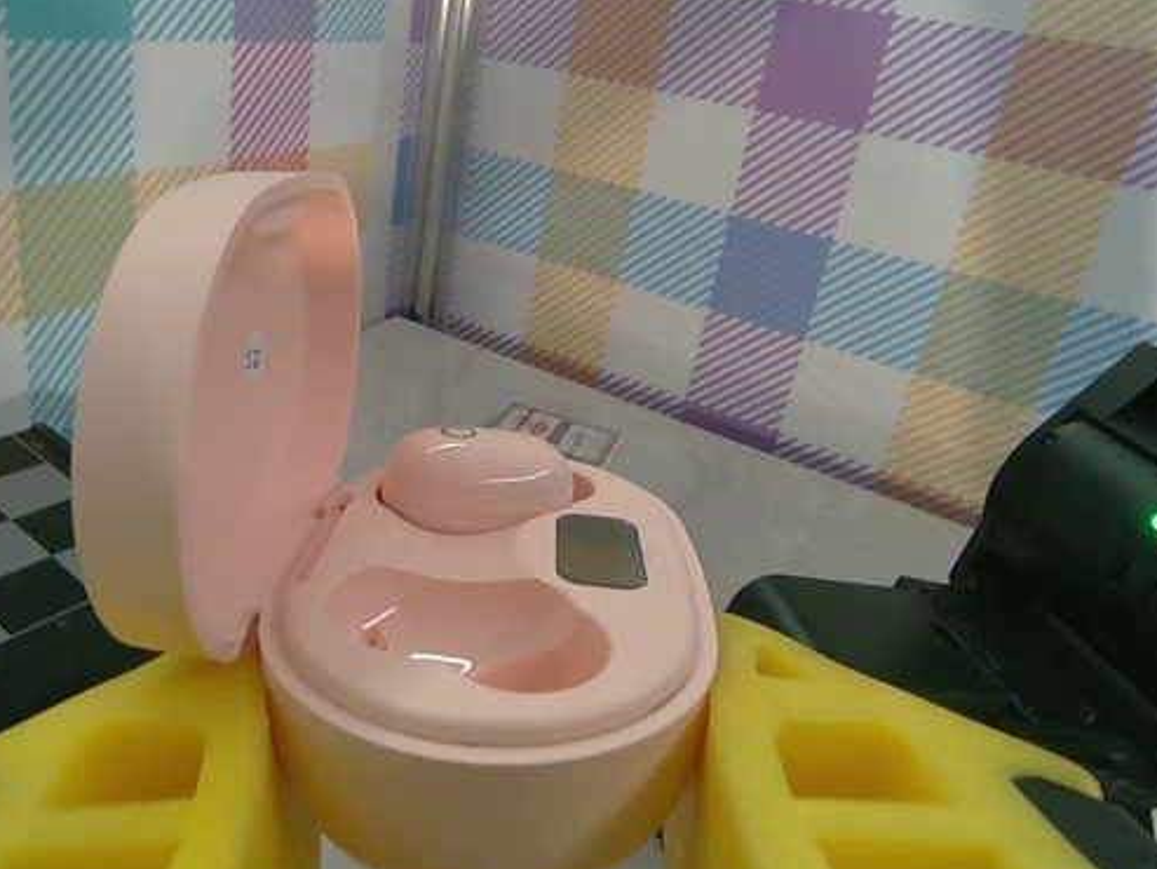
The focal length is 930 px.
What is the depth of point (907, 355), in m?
0.740
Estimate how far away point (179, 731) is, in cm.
6.6
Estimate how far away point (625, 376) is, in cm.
88.3
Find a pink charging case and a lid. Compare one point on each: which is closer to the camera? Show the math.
Pink charging case: pixel (489, 694), depth ≈ 6.5 cm
Lid: pixel (254, 407), depth ≈ 8.7 cm
Comparison: 6.5 < 8.7
Closer: pink charging case
